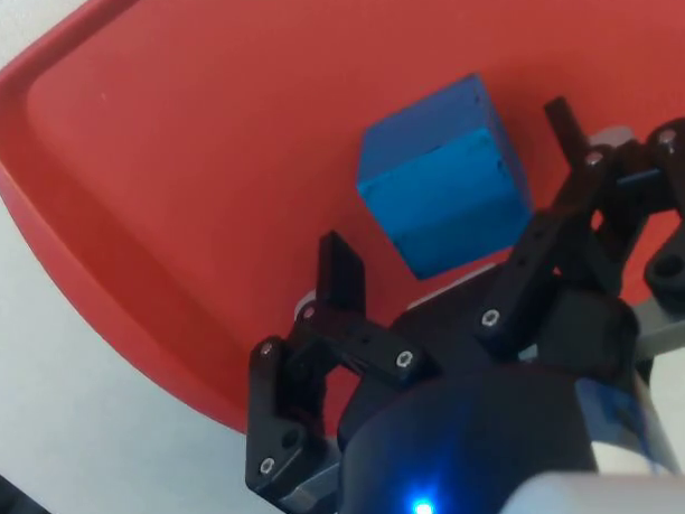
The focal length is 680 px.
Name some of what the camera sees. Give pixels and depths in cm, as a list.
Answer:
- large blue cube (443, 192): 22.6 cm

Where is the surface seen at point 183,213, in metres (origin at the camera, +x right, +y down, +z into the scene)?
(-0.072, -0.020, 0.309)

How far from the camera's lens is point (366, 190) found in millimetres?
230

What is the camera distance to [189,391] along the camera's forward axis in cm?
33.9

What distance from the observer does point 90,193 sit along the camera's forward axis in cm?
30.5

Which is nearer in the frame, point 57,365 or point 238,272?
point 238,272

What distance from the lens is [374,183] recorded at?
0.23 m

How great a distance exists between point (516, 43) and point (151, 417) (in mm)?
291

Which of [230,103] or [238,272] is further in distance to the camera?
[238,272]

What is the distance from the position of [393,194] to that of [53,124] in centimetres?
15.4

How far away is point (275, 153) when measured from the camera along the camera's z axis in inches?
11.32

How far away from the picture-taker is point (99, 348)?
0.37 metres

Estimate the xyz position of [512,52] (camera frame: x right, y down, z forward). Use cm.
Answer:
(6.3, -7.6, 25.4)

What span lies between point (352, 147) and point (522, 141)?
6.9 centimetres

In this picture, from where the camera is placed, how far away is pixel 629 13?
0.24m

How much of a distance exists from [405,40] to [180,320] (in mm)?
169

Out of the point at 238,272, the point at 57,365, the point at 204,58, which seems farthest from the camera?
the point at 57,365

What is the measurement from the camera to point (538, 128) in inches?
10.67
